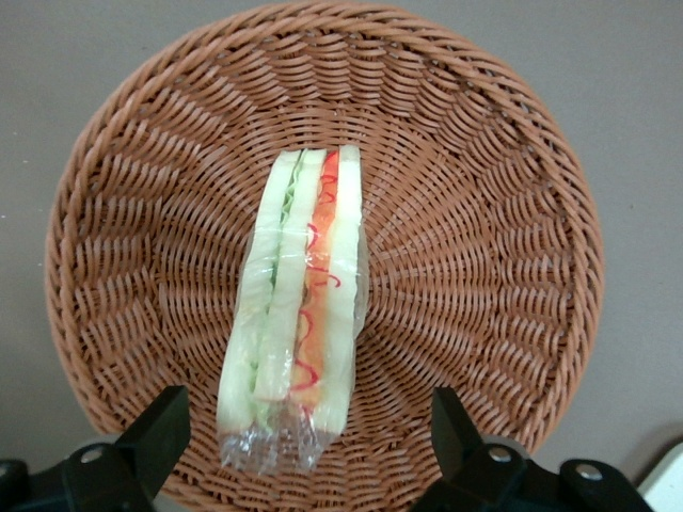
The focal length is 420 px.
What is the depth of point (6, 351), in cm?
27.4
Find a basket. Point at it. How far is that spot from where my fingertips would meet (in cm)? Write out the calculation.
Where the fingertips would meet: pixel (313, 394), depth ≈ 16.3 cm
Basket: pixel (479, 214), depth ≈ 25.1 cm
Forward = object depth - fingertip depth = 25.1 - 16.3 = 8.8 cm
Right of the fingertips ≈ 9.4 cm
Down from the fingertips ≈ -8.1 cm
Distance = √(forward² + right² + down²) = √(8.8² + 9.4² + (-8.1)²) = 15.2 cm
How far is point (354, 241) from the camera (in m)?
0.189
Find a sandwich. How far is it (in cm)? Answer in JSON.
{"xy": [304, 308], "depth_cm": 16.8}
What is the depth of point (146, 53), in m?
0.249
